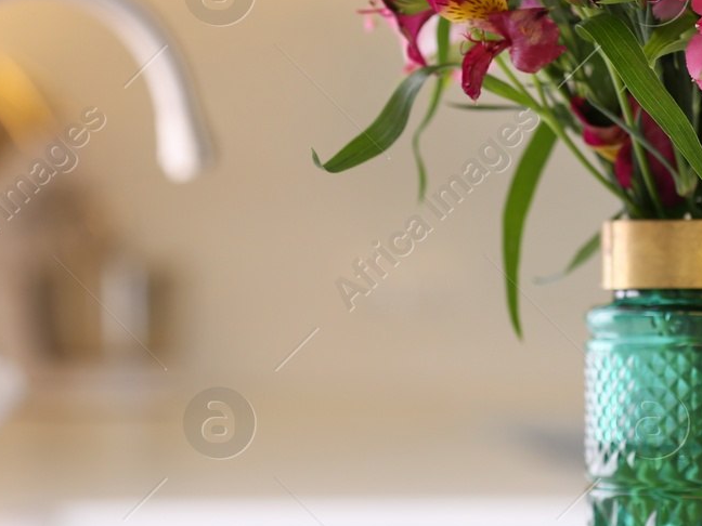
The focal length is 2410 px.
Input: longest dimension the green leaf at [519, 213]
A) 1.8 cm B) 9.2 cm C) 3.1 cm D) 5.3 cm
Output: B)
Input: Compute the depth of the green leaf at [519, 213] in camera coordinates.
A) 65.7 cm B) 104.5 cm
Output: B)
